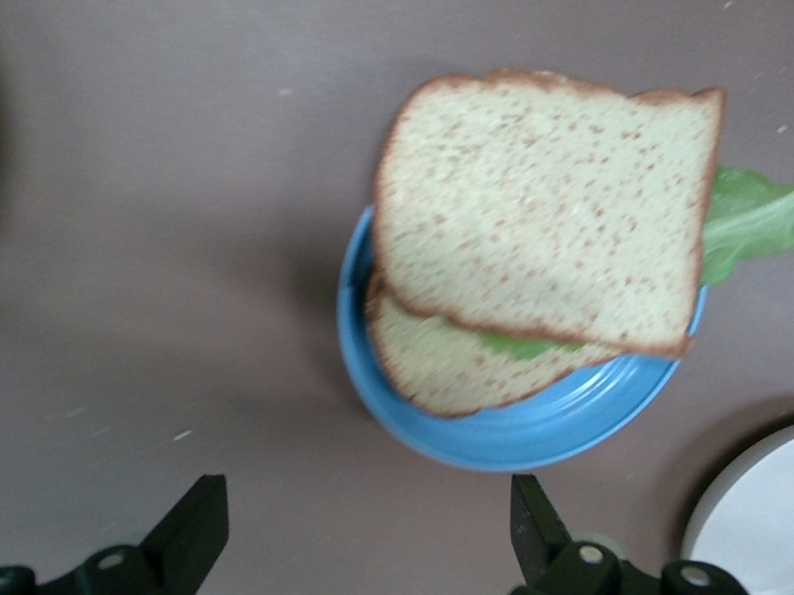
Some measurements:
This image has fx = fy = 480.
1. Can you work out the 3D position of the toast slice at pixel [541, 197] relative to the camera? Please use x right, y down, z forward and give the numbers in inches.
[2.5, -1.8, 8.4]
